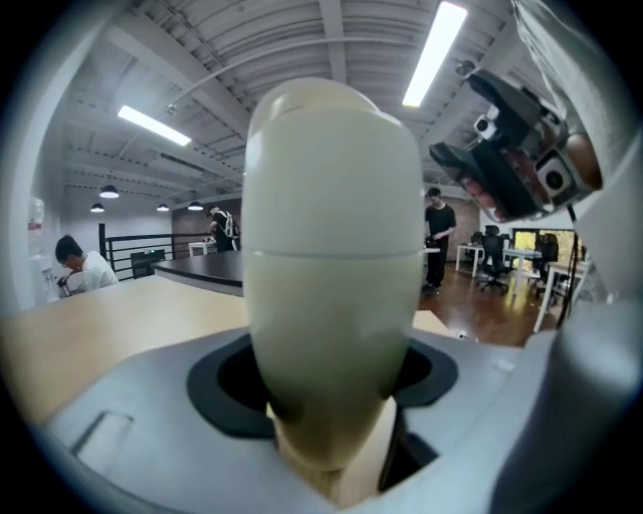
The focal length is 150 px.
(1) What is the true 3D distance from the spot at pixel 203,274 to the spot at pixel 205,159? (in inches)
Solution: roughly 152.9 in
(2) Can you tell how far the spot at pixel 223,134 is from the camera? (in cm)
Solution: The camera is 210.3 cm from the spot at pixel 223,134.
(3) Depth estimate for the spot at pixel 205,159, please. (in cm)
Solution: About 268.4 cm from the camera.
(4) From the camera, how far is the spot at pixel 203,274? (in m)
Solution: I'd estimate 0.524 m.
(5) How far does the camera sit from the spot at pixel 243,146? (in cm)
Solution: Depth: 264.0 cm.
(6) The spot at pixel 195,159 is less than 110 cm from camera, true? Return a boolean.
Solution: False
